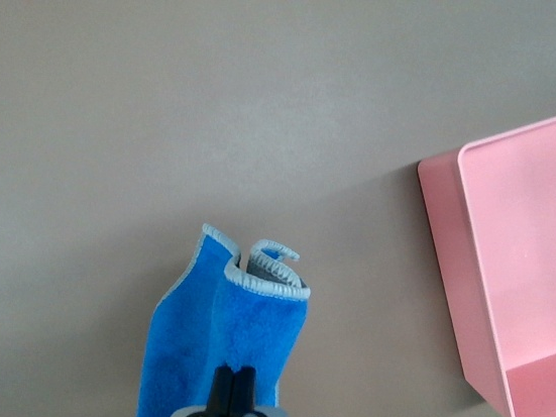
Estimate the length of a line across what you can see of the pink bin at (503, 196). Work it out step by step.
Actual size ≈ 32.2 cm
Opposite edges: (500, 135), (500, 412)
Size in pixels = 412 − 135 = 277 px
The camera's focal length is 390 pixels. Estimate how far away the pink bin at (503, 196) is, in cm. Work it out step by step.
Distance from the camera = focal length × actual size / size in pixels = 390 × 32.2 / 277 = 45.3 cm
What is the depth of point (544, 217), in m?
0.489
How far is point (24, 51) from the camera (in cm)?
40.8
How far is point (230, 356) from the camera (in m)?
0.158
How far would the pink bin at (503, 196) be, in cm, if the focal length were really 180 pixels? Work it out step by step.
Distance from the camera = focal length × actual size / size in pixels = 180 × 32.2 / 277 = 20.9 cm
